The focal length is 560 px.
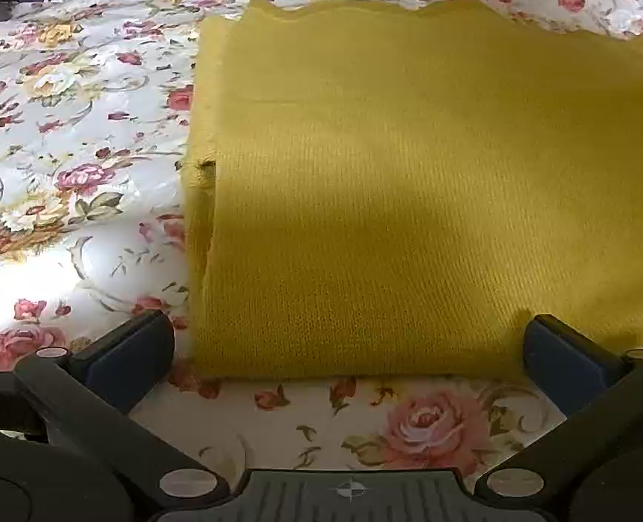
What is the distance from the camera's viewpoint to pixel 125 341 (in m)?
0.12

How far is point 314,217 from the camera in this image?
170 mm

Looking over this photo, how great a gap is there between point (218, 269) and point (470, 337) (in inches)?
2.81

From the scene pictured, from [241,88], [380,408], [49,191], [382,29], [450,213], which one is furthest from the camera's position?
[382,29]

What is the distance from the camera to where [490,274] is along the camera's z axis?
15.8 centimetres

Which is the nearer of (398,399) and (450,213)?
(398,399)

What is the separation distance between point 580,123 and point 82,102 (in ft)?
0.75

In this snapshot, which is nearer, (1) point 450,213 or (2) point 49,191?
(1) point 450,213

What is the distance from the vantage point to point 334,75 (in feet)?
0.76

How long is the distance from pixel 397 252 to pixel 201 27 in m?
0.20

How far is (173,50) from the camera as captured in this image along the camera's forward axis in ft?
0.94

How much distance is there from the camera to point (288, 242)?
0.16m

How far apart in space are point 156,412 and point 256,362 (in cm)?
2.9

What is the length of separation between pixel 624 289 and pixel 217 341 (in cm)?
12.3

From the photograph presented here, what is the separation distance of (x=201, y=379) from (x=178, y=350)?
0.01m

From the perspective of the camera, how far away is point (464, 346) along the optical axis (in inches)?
5.59

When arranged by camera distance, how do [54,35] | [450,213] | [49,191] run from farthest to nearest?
[54,35]
[49,191]
[450,213]

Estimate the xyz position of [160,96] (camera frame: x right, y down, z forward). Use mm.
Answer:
(-78, -77, 249)

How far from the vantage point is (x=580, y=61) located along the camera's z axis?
26.1 centimetres

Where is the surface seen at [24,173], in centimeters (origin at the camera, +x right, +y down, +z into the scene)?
(-12.3, -3.3, 20.4)

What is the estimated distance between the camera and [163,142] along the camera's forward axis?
0.22 metres

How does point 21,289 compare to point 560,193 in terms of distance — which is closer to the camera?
point 21,289

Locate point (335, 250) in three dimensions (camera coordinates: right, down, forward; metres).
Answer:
(0.004, -0.003, 0.162)
